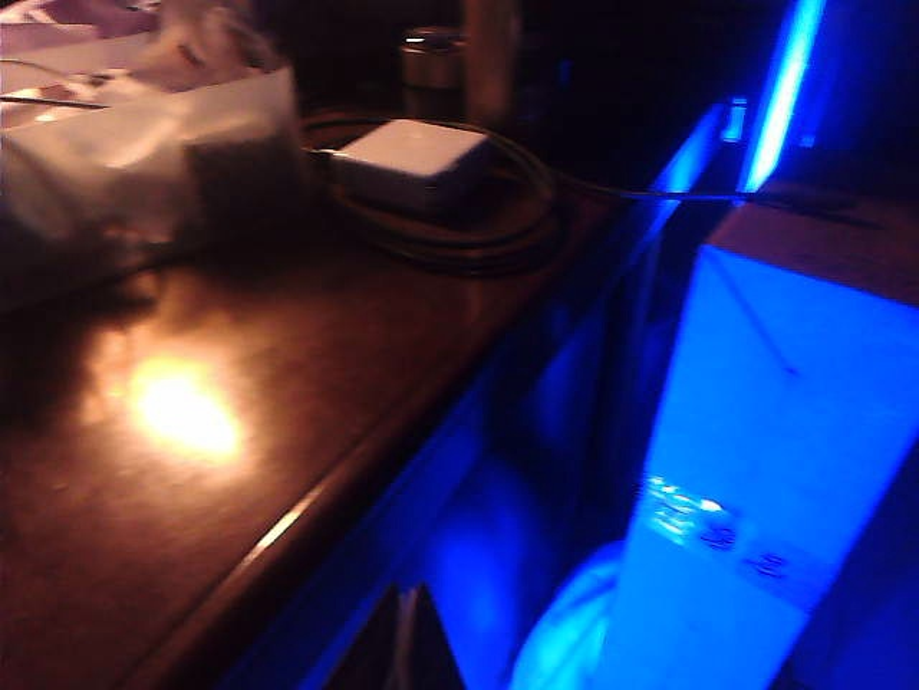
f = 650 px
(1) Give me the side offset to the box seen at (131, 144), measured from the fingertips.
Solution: 17 centimetres left
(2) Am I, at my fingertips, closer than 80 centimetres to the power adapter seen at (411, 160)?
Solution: yes
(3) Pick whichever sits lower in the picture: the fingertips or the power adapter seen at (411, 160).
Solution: the fingertips
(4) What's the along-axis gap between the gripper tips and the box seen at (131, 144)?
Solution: 27 centimetres
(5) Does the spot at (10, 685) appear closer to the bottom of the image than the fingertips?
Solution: yes
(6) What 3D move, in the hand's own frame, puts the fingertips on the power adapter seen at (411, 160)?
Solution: 3 centimetres left, 3 centimetres down, 34 centimetres forward
